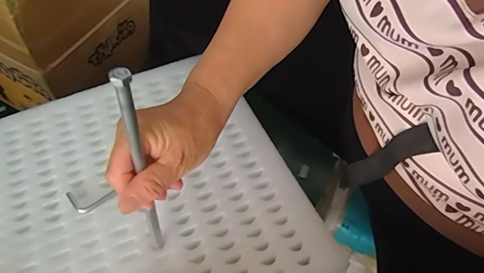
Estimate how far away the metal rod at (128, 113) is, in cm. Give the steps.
Edges: (121, 65), (156, 246)
Actual size ~ 14.9 cm
Size in the image = sqrt((156 - 121)**2 + (246 - 65)**2) = 184 px
Focal length ~ 370 px
Depth = focal length * actual size / size in the image = 370 * 14.9 / 184 = 30.0 cm
